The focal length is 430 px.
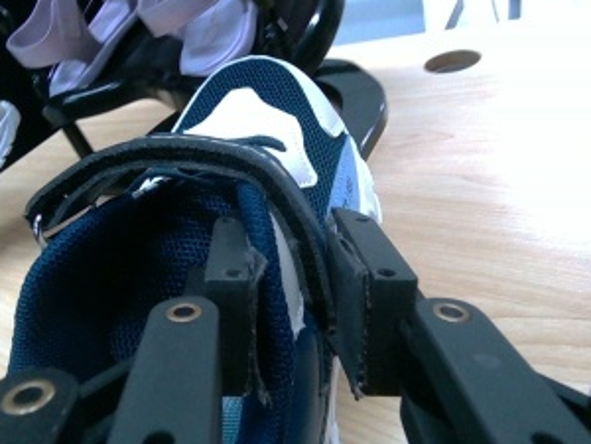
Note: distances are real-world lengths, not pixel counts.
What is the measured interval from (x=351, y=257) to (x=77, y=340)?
6.8 centimetres

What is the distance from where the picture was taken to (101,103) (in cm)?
31.5

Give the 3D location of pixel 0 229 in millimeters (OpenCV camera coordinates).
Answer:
(-314, 9, 427)

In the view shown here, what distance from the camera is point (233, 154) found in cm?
9.3

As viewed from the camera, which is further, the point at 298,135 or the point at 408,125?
the point at 408,125

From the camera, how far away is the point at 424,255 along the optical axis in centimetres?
24.7

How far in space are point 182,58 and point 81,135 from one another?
171 mm

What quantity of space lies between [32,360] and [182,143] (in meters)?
0.058

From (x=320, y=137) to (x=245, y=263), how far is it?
90 millimetres

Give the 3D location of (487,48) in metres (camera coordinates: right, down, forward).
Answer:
(0.179, -0.163, 0.418)

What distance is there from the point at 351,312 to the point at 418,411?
0.020 m

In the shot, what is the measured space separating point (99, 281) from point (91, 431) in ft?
0.174

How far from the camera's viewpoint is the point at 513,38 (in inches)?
16.50

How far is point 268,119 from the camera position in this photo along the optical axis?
0.161 m

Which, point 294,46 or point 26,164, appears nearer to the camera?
point 294,46

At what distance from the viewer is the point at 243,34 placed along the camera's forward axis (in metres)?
0.253

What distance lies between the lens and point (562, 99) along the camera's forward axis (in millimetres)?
324

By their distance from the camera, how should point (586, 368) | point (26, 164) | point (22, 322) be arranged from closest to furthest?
point (22, 322), point (586, 368), point (26, 164)

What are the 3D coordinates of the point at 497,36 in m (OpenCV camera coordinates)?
(0.195, -0.181, 0.433)

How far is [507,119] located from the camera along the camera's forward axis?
0.324 metres

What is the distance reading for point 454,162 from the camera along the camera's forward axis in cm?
30.3

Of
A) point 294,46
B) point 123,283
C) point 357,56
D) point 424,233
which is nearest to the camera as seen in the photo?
point 123,283

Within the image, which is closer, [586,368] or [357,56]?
[586,368]
